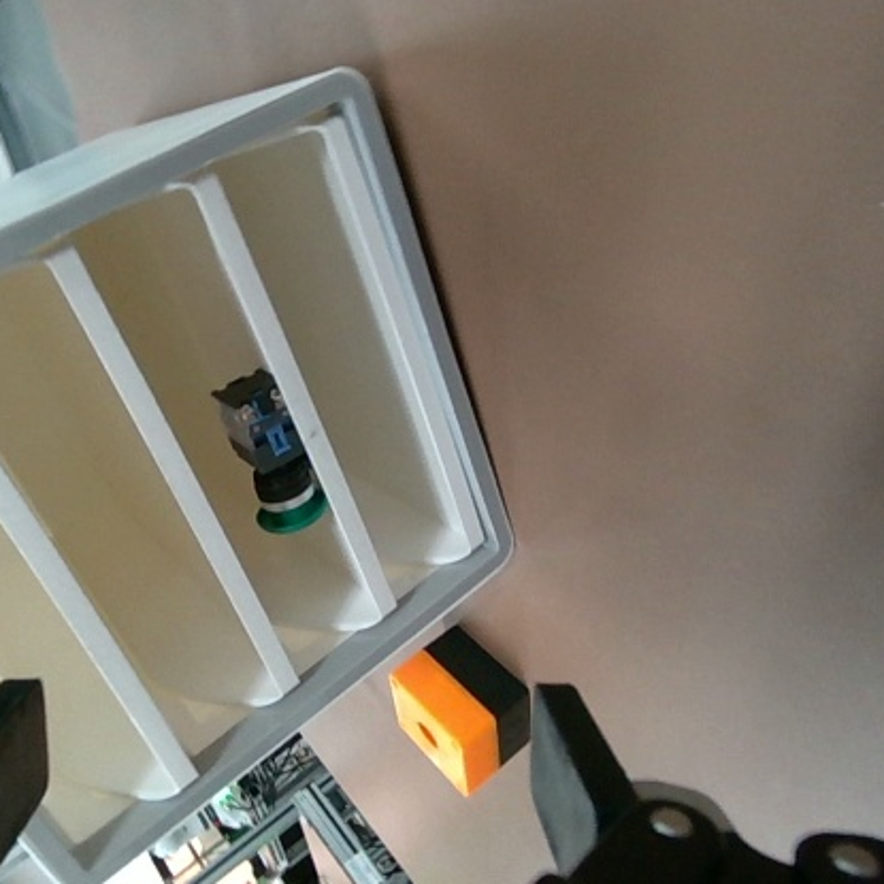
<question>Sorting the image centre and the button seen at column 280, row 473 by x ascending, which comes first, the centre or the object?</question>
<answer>the object</answer>
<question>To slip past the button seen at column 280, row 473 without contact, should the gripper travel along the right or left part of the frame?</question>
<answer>right</answer>
